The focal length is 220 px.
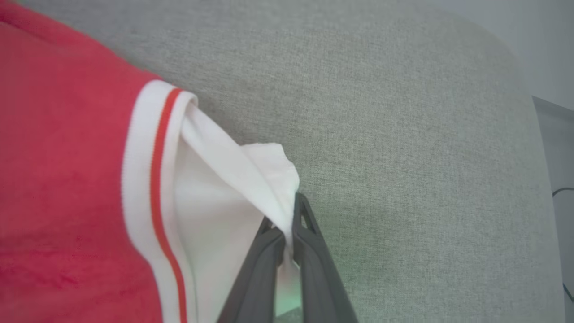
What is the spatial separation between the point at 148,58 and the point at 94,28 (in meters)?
0.048

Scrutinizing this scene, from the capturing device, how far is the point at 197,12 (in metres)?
0.182

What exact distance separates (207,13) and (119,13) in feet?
0.219

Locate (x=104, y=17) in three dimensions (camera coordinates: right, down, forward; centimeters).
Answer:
(-13.8, -11.0, 16.2)

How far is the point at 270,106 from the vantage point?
16.6 cm

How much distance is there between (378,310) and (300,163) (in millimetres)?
110

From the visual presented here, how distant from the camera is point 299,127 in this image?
0.163 metres

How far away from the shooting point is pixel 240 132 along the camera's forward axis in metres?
0.158

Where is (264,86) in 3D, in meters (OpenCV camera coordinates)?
(-0.016, -0.057, 0.169)

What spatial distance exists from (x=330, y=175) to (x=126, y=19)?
0.641ft

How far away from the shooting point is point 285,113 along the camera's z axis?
6.50 inches

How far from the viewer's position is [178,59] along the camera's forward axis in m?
0.164

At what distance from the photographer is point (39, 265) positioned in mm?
91

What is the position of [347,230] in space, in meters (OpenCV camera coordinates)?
(0.041, 0.046, 0.147)

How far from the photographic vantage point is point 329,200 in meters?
0.152

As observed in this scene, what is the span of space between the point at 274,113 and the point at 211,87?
5.0 centimetres

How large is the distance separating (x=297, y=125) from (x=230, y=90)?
5.6 centimetres

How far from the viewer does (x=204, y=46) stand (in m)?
0.172
